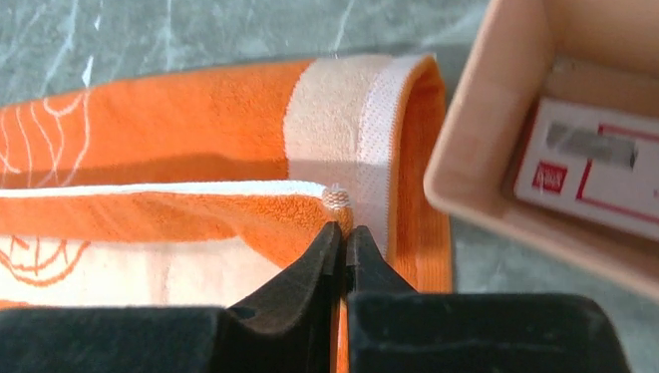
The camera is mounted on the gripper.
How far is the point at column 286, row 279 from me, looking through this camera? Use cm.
about 9.5 centimeters

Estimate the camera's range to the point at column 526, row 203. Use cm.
about 15.2 centimeters

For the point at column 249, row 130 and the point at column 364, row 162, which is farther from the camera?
the point at column 249, row 130

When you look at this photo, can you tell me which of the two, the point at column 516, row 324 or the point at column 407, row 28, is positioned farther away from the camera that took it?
the point at column 407, row 28

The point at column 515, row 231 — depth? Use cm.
about 8.8 centimeters

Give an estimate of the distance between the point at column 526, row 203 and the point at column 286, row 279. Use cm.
about 10.0 centimeters

